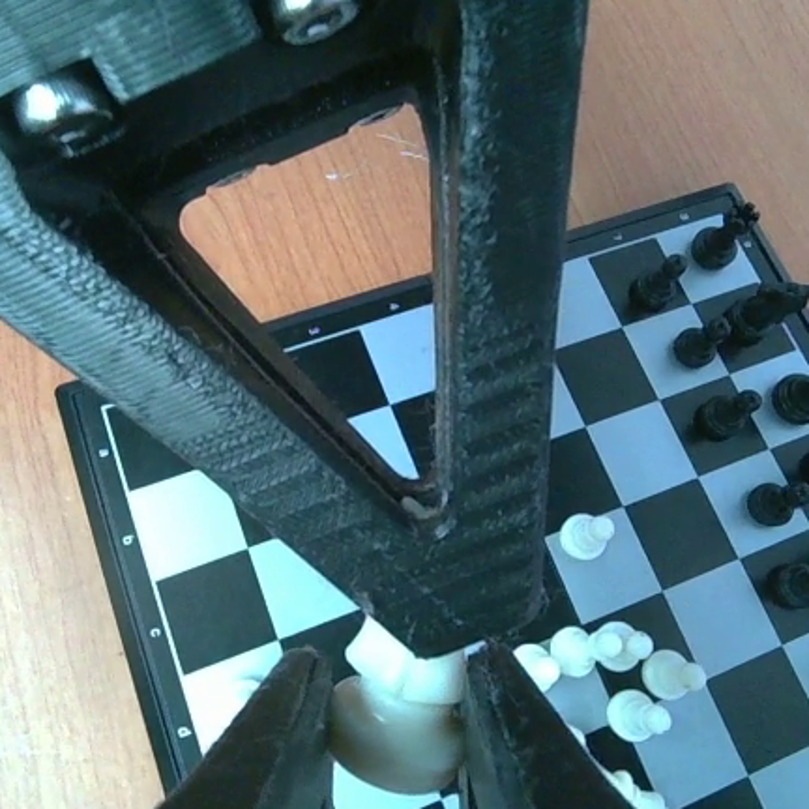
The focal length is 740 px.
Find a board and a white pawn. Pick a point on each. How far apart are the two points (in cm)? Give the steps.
Board: at (757, 768), depth ≈ 23.7 cm
White pawn: at (671, 675), depth ≈ 23.2 cm
Gap in the image plane ≈ 4.5 cm
Depth gap = 23.7 − 23.2 = 0.5 cm
Total distance = √(gap in the image plane² + depth gap²) = √(4.5² + 0.5²) = 4.5 cm
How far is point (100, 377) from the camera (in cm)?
6.5
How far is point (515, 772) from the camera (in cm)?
6.3
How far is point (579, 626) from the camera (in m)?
0.246
